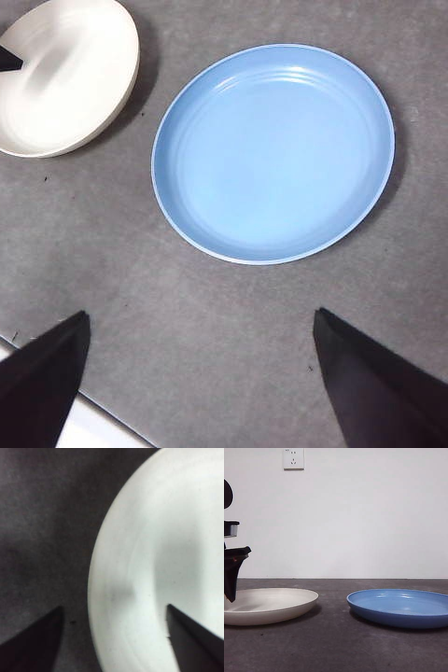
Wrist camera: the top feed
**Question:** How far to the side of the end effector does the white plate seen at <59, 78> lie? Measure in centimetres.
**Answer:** left by 15.9 centimetres

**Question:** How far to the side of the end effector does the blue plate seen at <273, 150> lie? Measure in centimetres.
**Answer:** right by 6.4 centimetres

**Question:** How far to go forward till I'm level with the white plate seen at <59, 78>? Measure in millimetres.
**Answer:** 396 millimetres

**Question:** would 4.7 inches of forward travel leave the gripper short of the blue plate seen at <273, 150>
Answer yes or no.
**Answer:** yes

